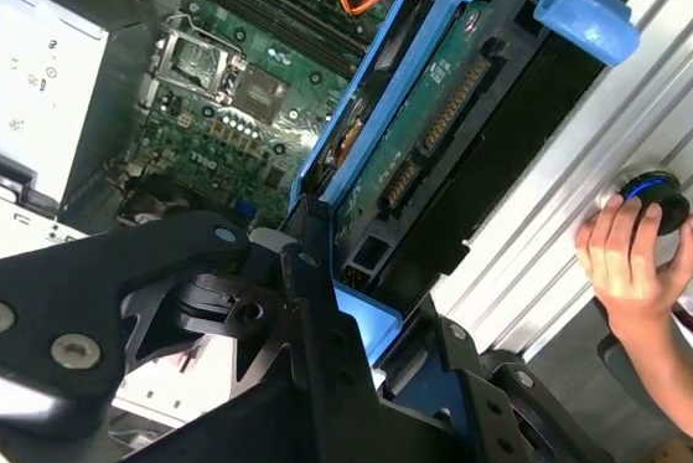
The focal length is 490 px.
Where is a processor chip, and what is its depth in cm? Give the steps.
Position in the image: (260, 92)
Opposite edges: (239, 83), (280, 106)
Size in pixels = √((280 − 239)² + (106 − 83)²) = 47 px
Actual size ≈ 4.2 cm
Distance = focal length × actual size / size in pixels = 490 × 4.2 / 47 = 43.8 cm
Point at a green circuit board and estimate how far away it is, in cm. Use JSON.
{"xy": [239, 152], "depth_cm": 48.0}
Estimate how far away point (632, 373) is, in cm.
67.7
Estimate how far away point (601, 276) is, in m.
0.518
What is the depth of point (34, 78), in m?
0.312
